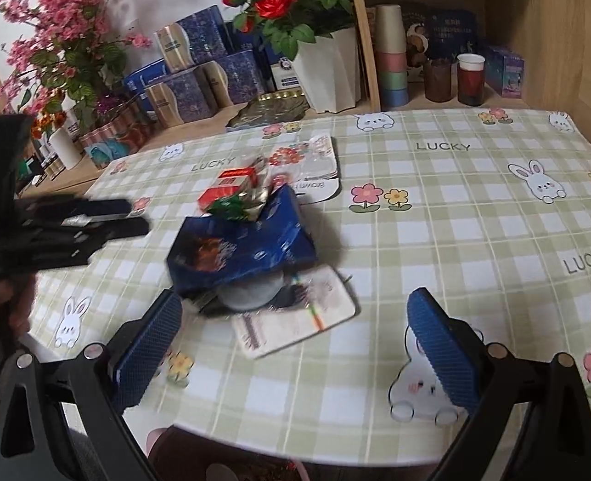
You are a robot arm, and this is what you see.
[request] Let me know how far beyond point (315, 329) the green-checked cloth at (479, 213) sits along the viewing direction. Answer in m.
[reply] 0.044
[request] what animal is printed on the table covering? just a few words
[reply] white cartoon bunnies
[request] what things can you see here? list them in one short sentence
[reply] there's a table with a printed cover, a crumpled dark blue item, a red and green packet, some flowers, a white vase, stacked boxes and a few cups.
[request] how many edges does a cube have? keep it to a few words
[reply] twelve edges
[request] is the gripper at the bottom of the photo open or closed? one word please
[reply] open
